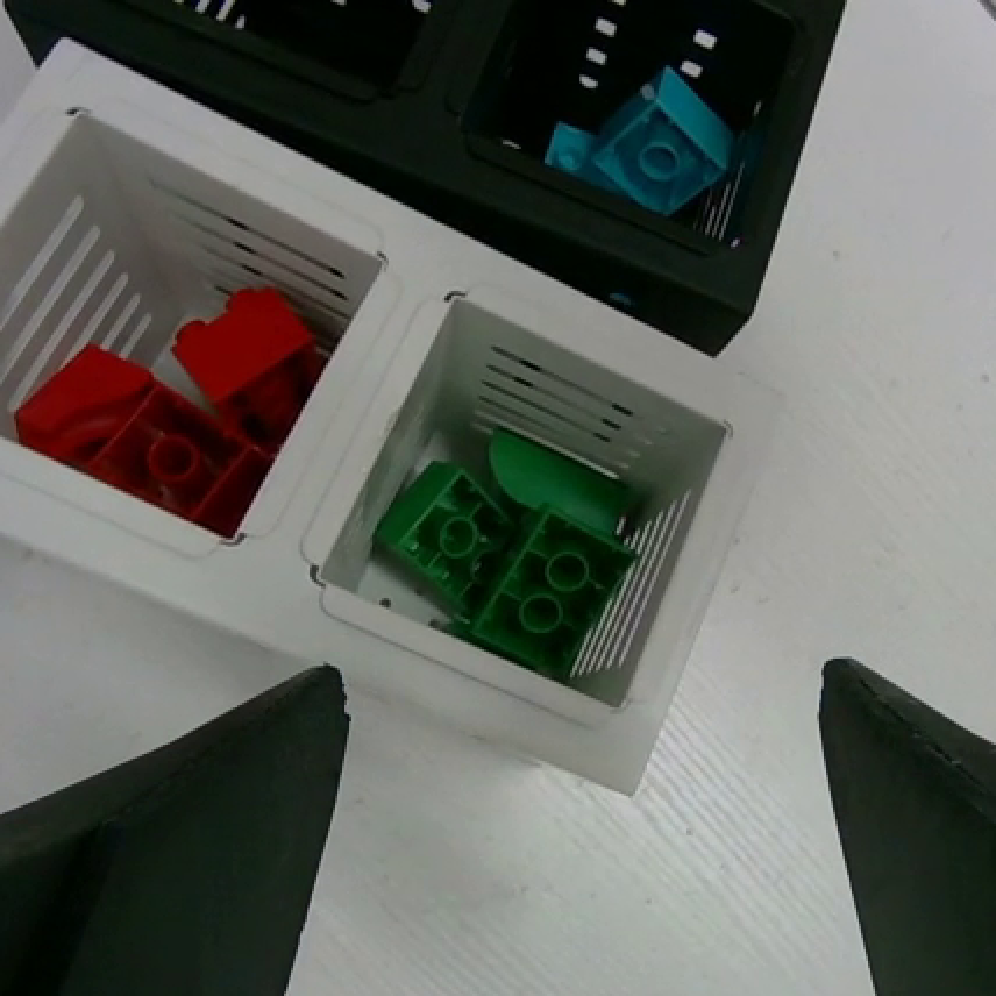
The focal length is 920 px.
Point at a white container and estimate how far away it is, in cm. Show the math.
Pixel: (115, 208)
Edge pixels: (222, 624), (399, 208)
Size in pixels = √((399 − 222)² + (624 − 208)²) = 452 px
Actual size ≈ 10.4 cm
Depth = focal length × actual size / size in pixels = 920 × 10.4 / 452 = 21.2 cm
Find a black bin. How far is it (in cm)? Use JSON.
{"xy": [436, 103], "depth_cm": 22.5}
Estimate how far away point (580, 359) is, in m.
0.22
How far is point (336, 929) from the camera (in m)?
0.31
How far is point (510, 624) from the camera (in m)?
0.28
